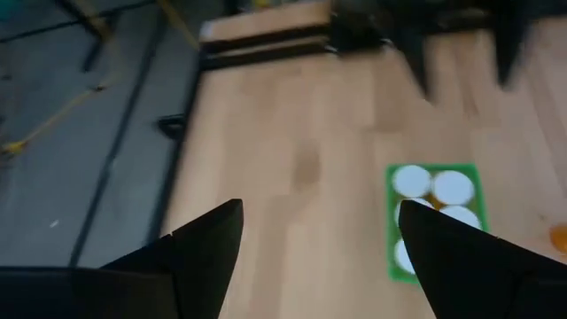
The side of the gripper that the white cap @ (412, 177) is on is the right.
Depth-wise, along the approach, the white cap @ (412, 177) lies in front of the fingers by 25.1 centimeters.
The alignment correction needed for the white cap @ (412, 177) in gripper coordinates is 15.5 centimeters right and 9.2 centimeters down.
